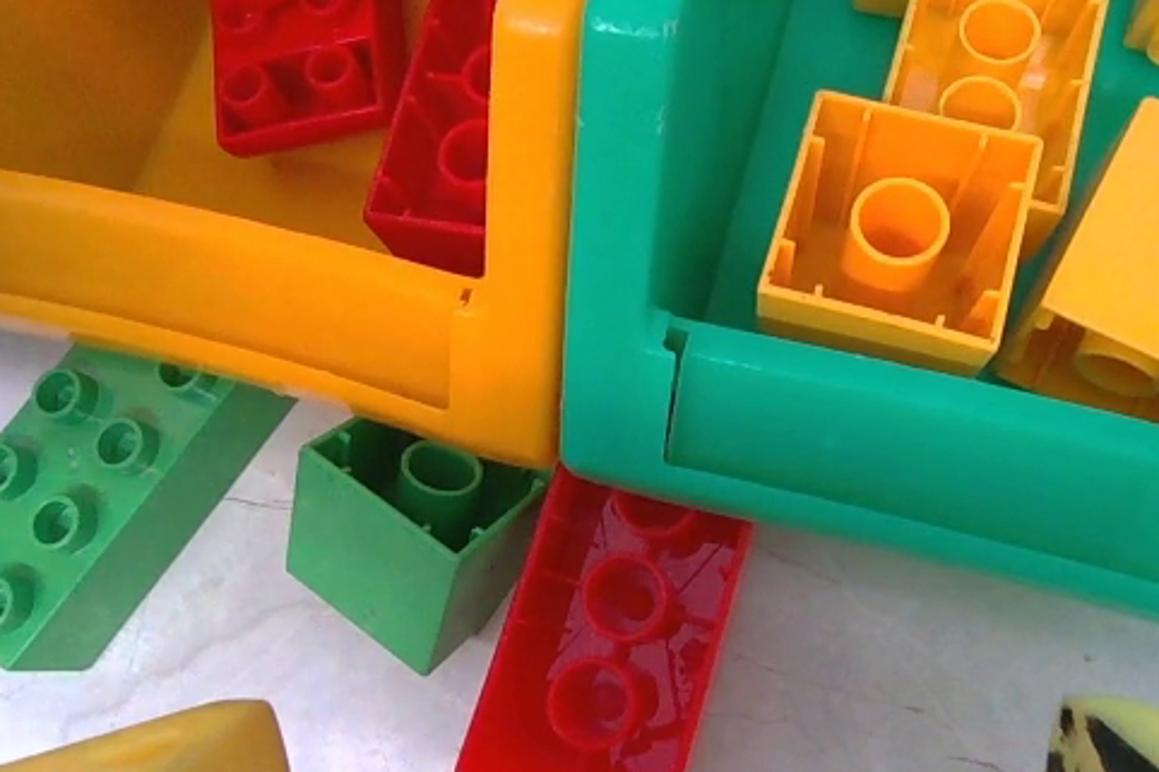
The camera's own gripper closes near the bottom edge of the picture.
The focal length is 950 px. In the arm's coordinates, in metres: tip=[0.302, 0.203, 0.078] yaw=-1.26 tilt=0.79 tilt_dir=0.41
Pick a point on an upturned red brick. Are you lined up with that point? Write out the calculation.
Upturned red brick: pixel (607, 655)
Going straight down, the gripper lands at: (694, 737)
Gap right in the image ≈ -0.013 m
Gap up in the image ≈ 0.012 m
Image right, in the arm's axes = (cos(yaw), sin(yaw)) = (cos(-1.26), sin(-1.26)) = (0.306, -0.952)
Image up, in the arm's axes = (-sin(yaw), cos(yaw)) = (0.952, 0.306)
Move = gap right · image right + gap up · image up = -0.013 · (0.306, -0.952) + 0.012 · (0.952, 0.306) = (0.007, 0.016) m
Goal = tip + move = (0.302, 0.203) + (0.007, 0.016) = (0.309, 0.219) m
Distance to move = √(0.007² + 0.016²) = 0.017 m
Lined up (within 0.02 m)? 0.017 < 0.02, so yes
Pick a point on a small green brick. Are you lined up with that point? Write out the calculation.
Small green brick: pixel (409, 537)
Going straight down, the gripper lands at: (694, 737)
Gap right in the image ≈ -0.041 m
Gap up in the image ≈ 0.028 m
Image right, in the arm's axes = (cos(yaw), sin(yaw)) = (cos(-1.26), sin(-1.26)) = (0.306, -0.952)
Image up, in the arm's axes = (-sin(yaw), cos(yaw)) = (0.952, 0.306)
Move = gap right · image right + gap up · image up = -0.041 · (0.306, -0.952) + 0.028 · (0.952, 0.306) = (0.014, 0.048) m
Goal = tip + move = (0.302, 0.203) + (0.014, 0.048) = (0.316, 0.251) m
Distance to move = √(0.014² + 0.048²) = 0.050 m
Lined up (within 0.02 m)? 0.050 ≥ 0.02, so no
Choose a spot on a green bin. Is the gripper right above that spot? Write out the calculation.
Green bin: pixel (975, 448)
Going straight down, the gripper lands at: (694, 737)
Gap right in the image ≈ 0.038 m
Gap up in the image ≈ 0.035 m
Image right, in the arm's axes = (cos(yaw), sin(yaw)) = (cos(-1.26), sin(-1.26)) = (0.306, -0.952)
Image up, in the arm's axes = (-sin(yaw), cos(yaw)) = (0.952, 0.306)
Move = gap right · image right + gap up · image up = 0.038 · (0.306, -0.952) + 0.035 · (0.952, 0.306) = (0.045, -0.025) m
Goal = tip + move = (0.302, 0.203) + (0.045, -0.025) = (0.347, 0.178) m
Distance to move = √(0.045² + (-0.025)²) = 0.051 m
Lined up (within 0.02 m)? 0.051 ≥ 0.02, so no
